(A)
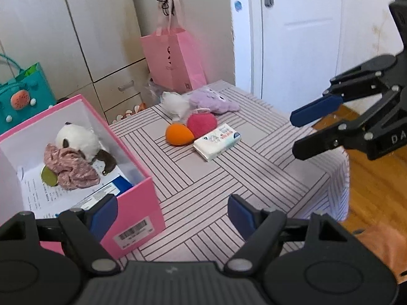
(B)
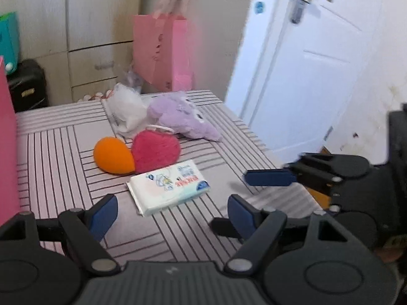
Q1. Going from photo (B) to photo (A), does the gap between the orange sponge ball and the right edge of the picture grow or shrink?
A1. shrink

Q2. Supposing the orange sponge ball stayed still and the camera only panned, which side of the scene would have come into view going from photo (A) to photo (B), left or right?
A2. right

